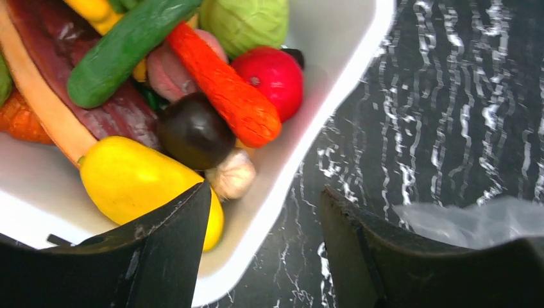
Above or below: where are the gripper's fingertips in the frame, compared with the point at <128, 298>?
above

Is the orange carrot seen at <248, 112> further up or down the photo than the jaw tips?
up

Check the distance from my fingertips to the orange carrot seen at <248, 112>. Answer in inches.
roughly 3.0 inches

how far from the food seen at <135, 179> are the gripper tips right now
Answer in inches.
roughly 4.0 inches

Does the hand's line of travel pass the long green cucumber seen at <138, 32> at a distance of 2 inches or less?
no

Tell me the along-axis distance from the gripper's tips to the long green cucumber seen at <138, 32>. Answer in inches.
roughly 4.2 inches

